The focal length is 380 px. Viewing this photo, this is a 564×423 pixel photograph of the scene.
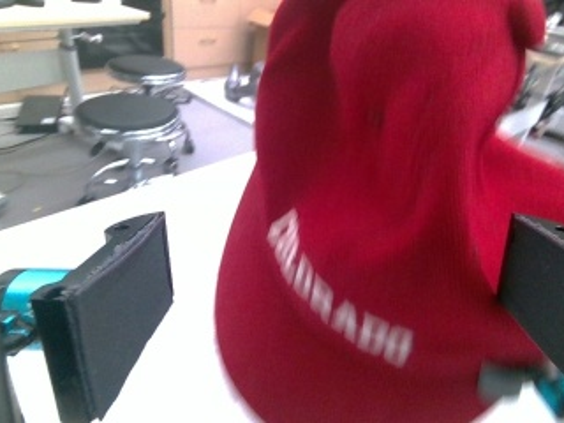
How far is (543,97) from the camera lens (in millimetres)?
2212

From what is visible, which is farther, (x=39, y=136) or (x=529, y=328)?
(x=39, y=136)

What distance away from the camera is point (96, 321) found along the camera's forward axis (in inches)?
2.57

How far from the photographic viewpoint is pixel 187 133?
1.95 meters

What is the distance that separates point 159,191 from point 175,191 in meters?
0.02

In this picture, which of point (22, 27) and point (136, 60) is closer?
point (22, 27)

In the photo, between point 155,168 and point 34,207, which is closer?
point 34,207

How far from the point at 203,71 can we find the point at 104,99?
1.68 meters

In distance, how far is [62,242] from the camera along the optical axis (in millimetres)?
411

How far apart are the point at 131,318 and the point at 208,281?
0.29 metres

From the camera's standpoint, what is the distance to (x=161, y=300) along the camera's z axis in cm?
9.2

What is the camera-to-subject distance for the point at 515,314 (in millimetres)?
90

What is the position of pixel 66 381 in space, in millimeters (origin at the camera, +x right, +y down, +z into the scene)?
(-35, 27, 63)

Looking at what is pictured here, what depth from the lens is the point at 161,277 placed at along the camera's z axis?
3.64 inches

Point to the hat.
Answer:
(337, 300)

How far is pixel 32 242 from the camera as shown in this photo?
0.41 m

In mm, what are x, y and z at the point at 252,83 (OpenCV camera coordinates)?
(-186, -831, 2495)
